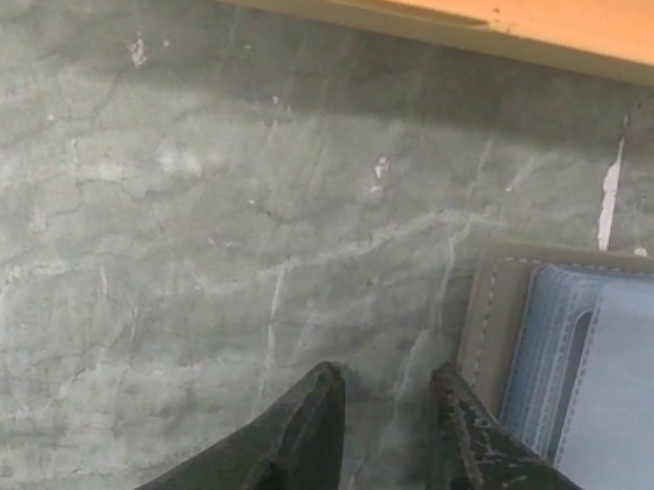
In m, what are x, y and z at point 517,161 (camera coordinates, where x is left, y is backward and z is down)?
(-0.038, -0.147, -0.016)

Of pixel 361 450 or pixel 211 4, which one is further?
pixel 361 450

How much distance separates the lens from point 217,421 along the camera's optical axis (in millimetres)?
151

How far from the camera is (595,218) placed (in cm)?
15.1

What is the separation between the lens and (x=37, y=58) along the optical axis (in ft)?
0.441

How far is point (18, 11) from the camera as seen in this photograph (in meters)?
0.133

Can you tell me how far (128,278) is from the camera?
0.144 meters

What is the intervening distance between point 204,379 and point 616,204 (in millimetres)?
90

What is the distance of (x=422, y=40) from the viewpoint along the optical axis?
13.9cm

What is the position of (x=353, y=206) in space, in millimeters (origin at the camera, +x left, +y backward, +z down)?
(-5, -145, -7)

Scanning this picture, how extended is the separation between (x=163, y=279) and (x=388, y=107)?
0.173 ft

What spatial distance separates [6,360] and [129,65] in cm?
5.8

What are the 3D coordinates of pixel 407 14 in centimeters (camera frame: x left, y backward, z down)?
(-1.1, -10.0, -3.0)

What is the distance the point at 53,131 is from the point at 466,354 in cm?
8.9

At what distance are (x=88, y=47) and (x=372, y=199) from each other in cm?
5.6

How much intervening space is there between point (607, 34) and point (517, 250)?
0.045 meters

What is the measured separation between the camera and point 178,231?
0.143 metres

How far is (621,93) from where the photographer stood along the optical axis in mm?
146

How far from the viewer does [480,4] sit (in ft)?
0.443
